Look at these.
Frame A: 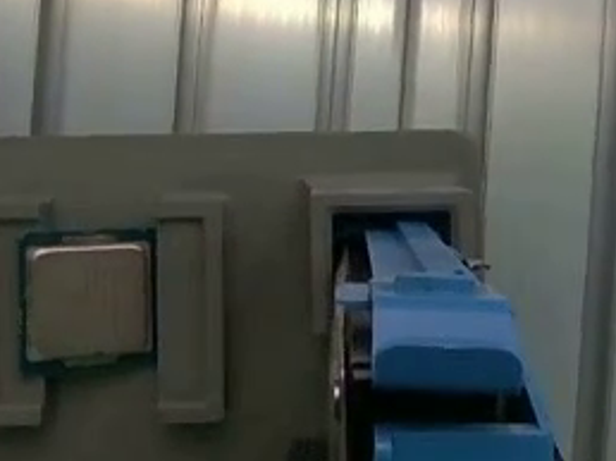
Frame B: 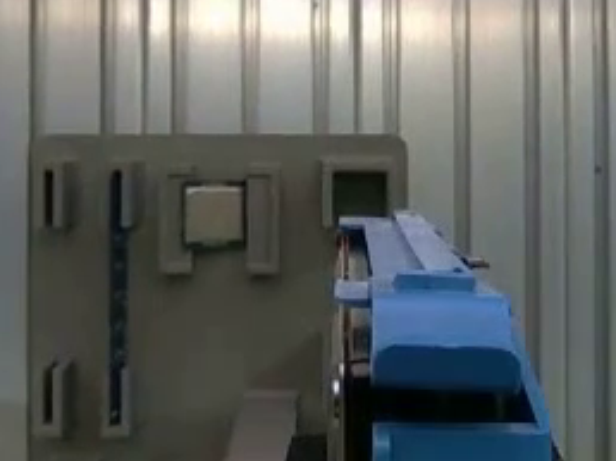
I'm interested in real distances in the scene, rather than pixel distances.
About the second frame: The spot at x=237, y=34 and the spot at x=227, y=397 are 20.2 centimetres apart.
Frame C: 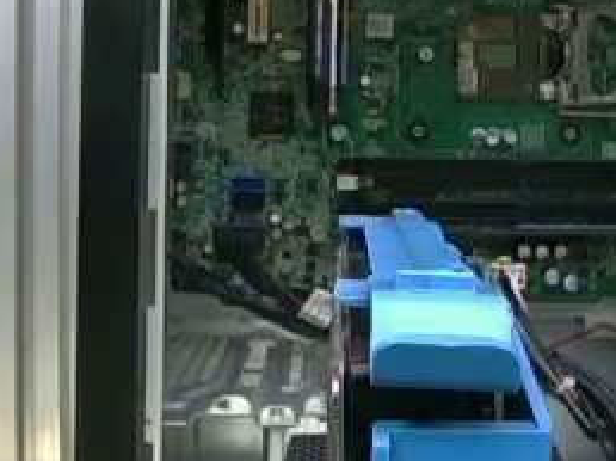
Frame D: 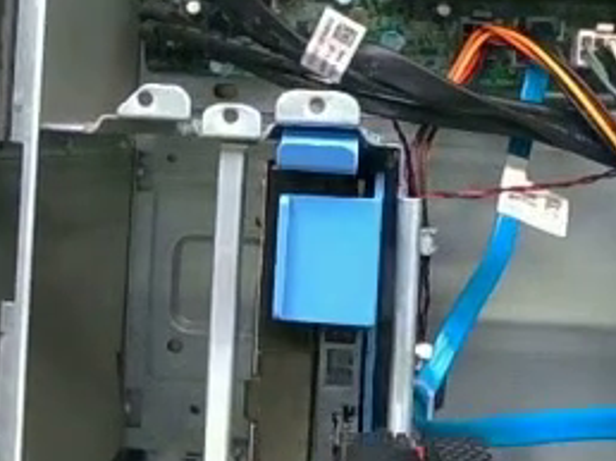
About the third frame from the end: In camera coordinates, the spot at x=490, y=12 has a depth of 52.7 centimetres.
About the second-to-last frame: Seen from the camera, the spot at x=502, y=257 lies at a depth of 44.8 centimetres.
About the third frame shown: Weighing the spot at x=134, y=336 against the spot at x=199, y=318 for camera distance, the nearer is the spot at x=134, y=336.
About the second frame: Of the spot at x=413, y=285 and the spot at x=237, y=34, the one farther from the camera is the spot at x=237, y=34.
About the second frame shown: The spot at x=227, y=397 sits 54.3 centimetres from the camera.
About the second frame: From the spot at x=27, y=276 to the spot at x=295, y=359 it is 15.6 centimetres.
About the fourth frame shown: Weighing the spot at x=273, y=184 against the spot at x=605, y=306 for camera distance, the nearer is the spot at x=273, y=184.
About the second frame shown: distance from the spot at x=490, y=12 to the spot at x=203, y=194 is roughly 19.1 centimetres
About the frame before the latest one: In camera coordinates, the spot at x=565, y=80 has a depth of 45.1 centimetres.
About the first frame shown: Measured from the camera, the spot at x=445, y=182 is 25.7 centimetres away.
